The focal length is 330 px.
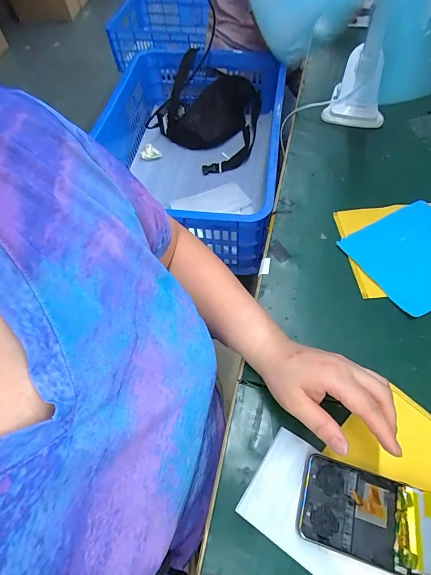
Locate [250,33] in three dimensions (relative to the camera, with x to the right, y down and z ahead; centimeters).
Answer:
(9.5, -69.8, 89.7)

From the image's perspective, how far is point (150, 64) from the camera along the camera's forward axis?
94.0 cm

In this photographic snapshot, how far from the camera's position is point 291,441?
34.3 centimetres

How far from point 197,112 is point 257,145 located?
7.62 inches

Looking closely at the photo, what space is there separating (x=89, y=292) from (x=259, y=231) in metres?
0.428

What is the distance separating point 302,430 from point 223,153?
2.482ft

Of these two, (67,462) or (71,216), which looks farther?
(71,216)

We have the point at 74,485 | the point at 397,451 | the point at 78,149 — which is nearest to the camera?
the point at 74,485

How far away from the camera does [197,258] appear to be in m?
0.407

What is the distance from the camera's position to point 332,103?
60.0 cm

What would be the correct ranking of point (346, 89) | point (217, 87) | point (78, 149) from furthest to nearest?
point (217, 87) → point (346, 89) → point (78, 149)

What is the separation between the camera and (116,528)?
212 millimetres

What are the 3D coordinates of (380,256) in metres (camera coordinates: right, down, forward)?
(0.230, -0.043, 0.454)

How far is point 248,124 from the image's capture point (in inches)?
36.21

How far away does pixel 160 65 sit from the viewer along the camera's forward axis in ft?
3.018

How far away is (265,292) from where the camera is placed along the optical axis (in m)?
0.448

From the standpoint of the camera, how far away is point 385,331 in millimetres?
405

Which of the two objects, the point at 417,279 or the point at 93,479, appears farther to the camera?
the point at 417,279

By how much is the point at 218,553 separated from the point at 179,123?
935 mm

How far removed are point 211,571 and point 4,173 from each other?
0.362 m

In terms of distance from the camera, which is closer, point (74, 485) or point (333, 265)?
point (74, 485)

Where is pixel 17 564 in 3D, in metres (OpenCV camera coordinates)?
(-0.098, 0.136, 0.161)

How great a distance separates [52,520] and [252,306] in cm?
26.1
